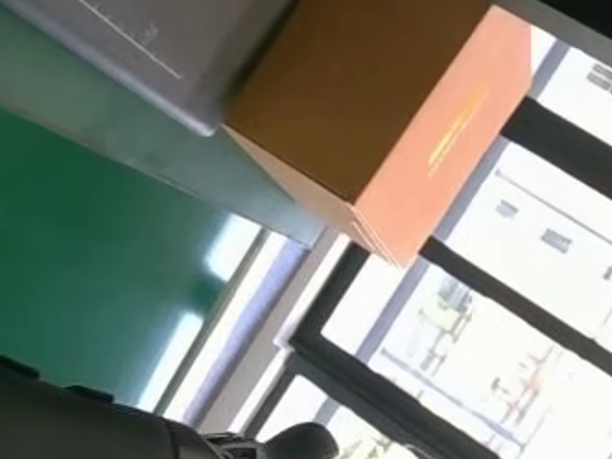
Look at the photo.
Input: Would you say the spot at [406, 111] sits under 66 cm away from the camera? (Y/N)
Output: Y
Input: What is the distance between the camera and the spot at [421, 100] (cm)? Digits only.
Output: 50.5
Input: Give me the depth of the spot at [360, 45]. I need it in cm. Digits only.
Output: 51.2
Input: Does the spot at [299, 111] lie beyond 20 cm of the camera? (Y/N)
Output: Y
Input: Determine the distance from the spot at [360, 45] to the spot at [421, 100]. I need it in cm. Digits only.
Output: 5.2
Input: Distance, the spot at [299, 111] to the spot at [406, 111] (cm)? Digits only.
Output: 6.9
